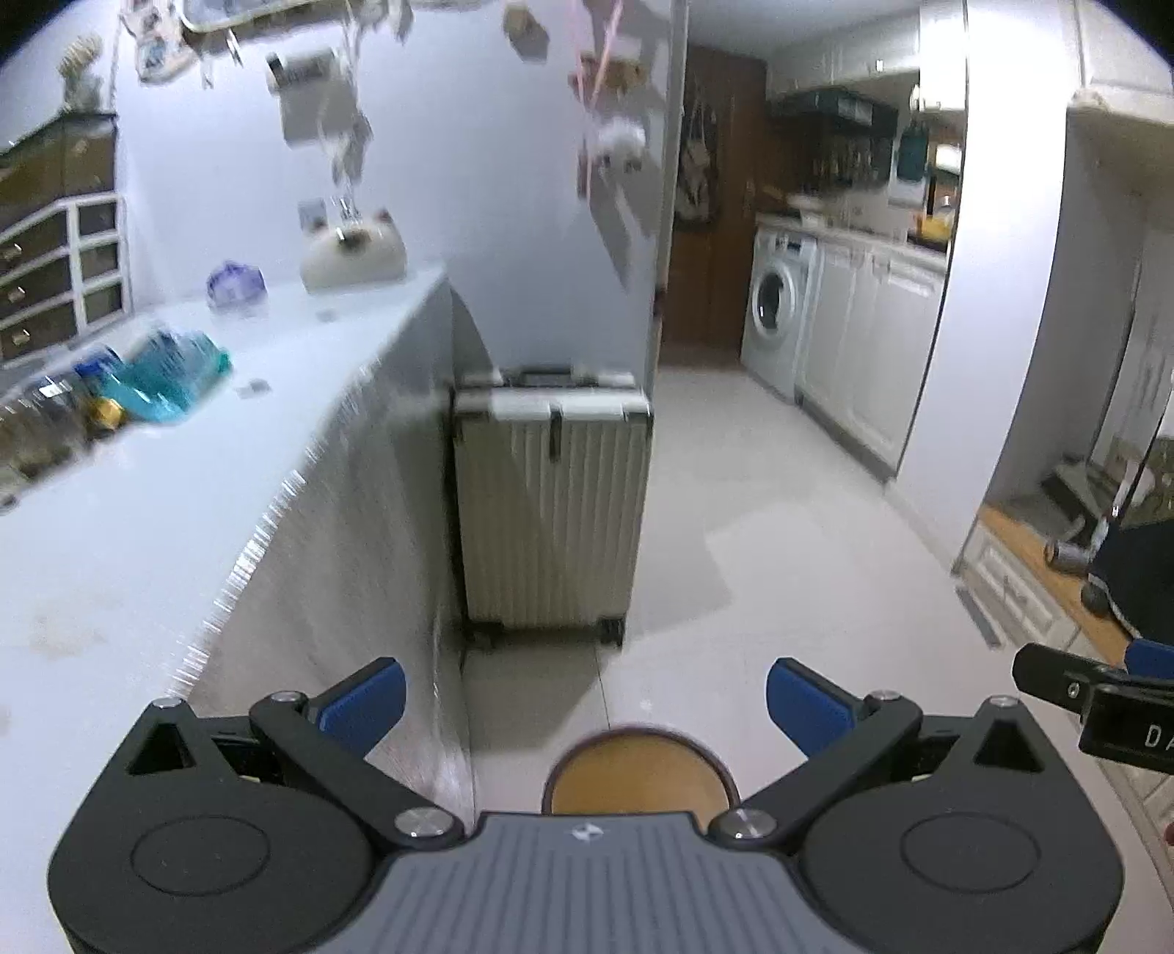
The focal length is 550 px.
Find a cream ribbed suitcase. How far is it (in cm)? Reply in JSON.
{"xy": [552, 448], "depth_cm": 91.2}
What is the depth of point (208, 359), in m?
0.357
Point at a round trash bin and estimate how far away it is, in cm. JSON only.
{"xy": [633, 770], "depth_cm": 73.7}
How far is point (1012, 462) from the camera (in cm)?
124.4
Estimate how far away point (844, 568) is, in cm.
146.6
